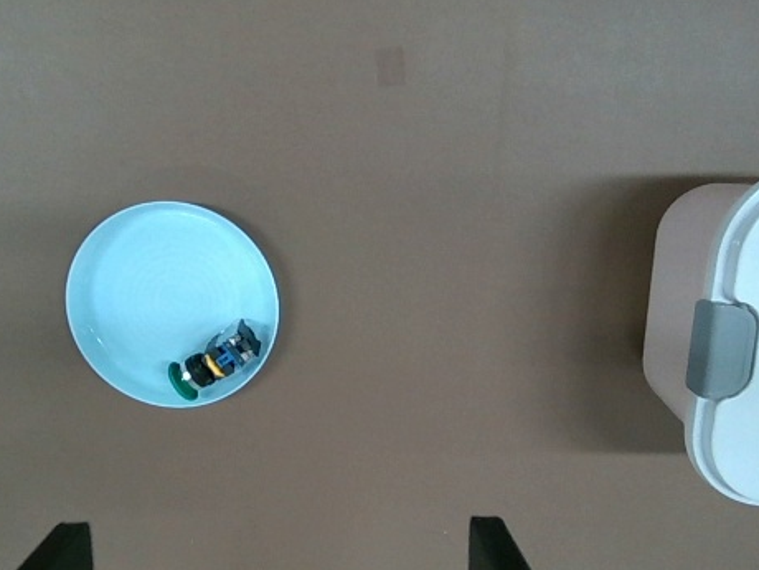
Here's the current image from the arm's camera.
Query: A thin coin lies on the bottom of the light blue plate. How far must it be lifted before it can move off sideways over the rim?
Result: 0.015 m
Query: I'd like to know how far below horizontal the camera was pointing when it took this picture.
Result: 77 deg
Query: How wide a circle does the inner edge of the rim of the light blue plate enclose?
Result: 0.173 m
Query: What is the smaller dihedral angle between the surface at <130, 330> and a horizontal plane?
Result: 2 deg
